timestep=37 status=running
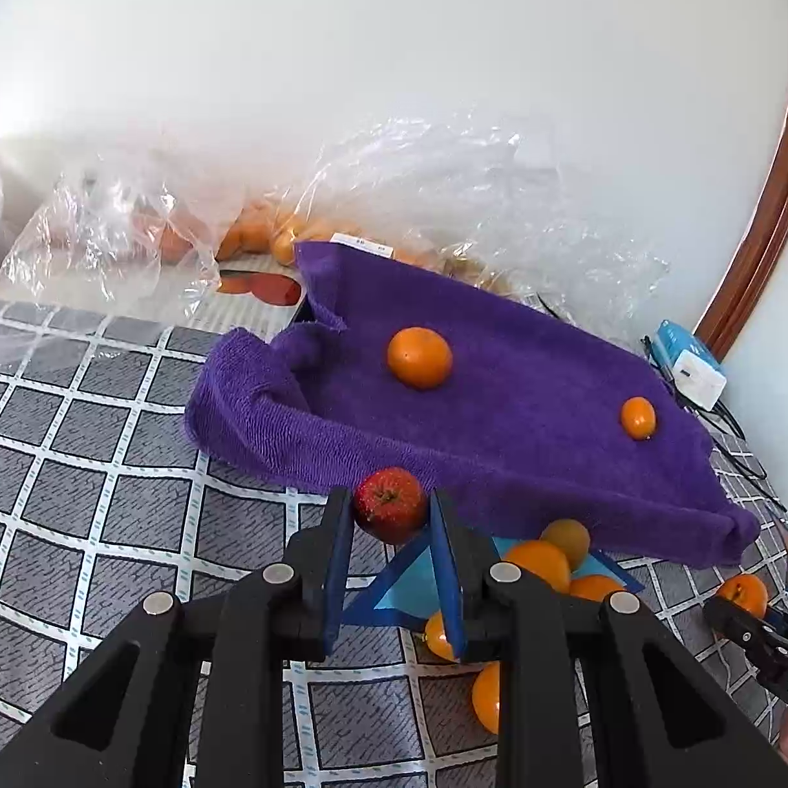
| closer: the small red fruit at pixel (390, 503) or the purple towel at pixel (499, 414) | small red fruit |
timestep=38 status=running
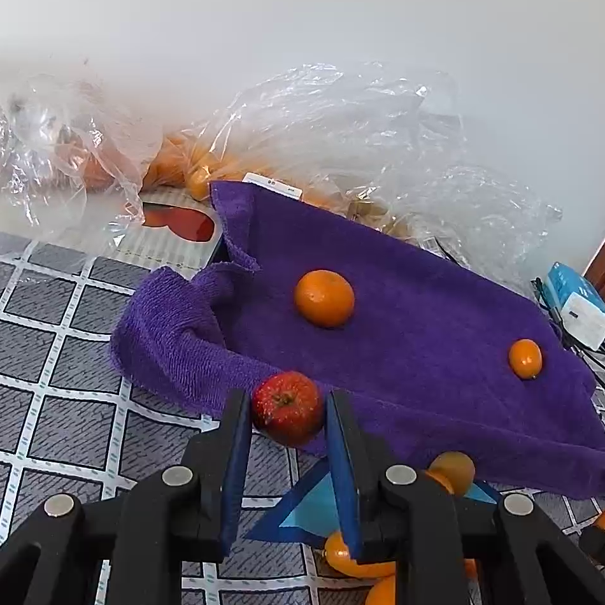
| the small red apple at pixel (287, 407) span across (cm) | 2.2 |
